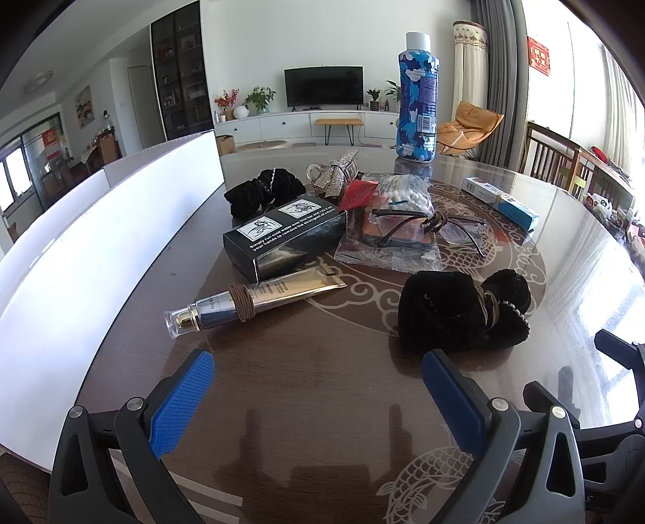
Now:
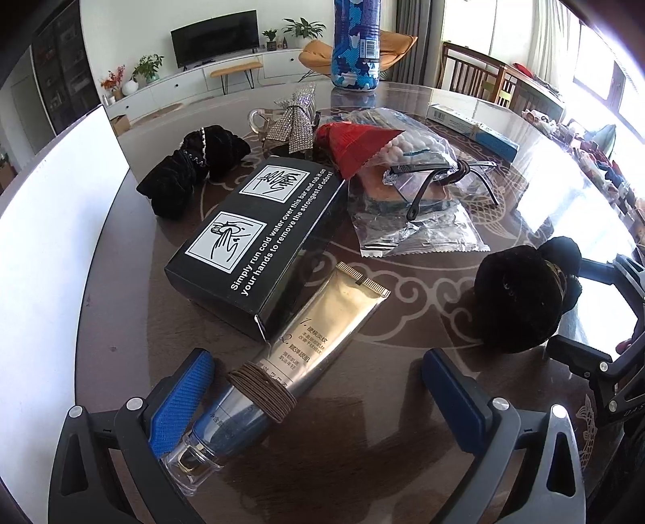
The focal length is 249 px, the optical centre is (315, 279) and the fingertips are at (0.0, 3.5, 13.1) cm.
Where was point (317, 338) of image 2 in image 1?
[283, 287]
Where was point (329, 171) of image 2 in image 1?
[334, 208]
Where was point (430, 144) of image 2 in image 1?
[414, 198]
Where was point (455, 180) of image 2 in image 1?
[434, 228]
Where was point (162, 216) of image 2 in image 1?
[235, 216]
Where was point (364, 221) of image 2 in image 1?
[348, 242]
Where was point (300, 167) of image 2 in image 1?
[319, 203]
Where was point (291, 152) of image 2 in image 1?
[326, 196]
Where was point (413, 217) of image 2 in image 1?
[382, 245]
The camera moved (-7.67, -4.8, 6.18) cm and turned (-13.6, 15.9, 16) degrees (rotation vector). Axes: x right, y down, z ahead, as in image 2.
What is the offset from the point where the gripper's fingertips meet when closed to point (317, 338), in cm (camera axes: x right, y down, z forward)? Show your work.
Match in image 1: (283, 287)
Lens distortion: small
Corrected for the turn = (283, 287) rotated by (13.6, -15.9, -16) degrees = (203, 246)
Shift in x = 203 - 317 = -114 px
Pixels from centre = 203 - 315 = -112 px
Depth = (focal length × move right - pixels from centre × move ahead) / shift = (249 × (-7.67) - (-112) × 6.18) / (-114) = (-1909.83 - (-692.16)) / (-114) = -1217.67 / (-114) = 10.7 cm
Right of the camera = (x - centre x) × depth / focal length = (317 - 315) × 10.7 / 249 = 0.1 cm
Down from the camera = (y - centre y) × depth / focal length = (338 - 279) × 10.7 / 249 = 2.5 cm
From the fingertips = (right, down, depth) - fingertips = (0.1, 2.5, 10.7) - (0.0, 3.5, 13.1) = (0.1, -1.0, -2.4) cm
If I closed now, would that point be between the fingertips? maybe
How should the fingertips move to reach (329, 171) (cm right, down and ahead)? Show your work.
Match in image 1: (334, 208)
Lens distortion: small
Corrected for the turn = (334, 208) rotated by (13.6, -15.9, -16) degrees = (230, 142)
Shift in x = 230 - 329 = -99 px
Pixels from centre = 230 - 315 = -85 px
Depth = (focal length × move right - pixels from centre × move ahead) / shift = (249 × (-7.67) - (-85) × 6.18) / (-99) = (-1909.83 - (-525.3)) / (-99) = -1384.53 / (-99) = 14.0 cm
Right of the camera ≈ 0.8 cm
Down from the camera ≈ -6.5 cm
From the fingertips = (right, down, depth) - fingertips = (0.8, -6.5, 14.0) - (0.0, 3.5, 13.1) = (0.8, -10.0, 0.9) cm
If I closed now, would that point be between the fingertips? no
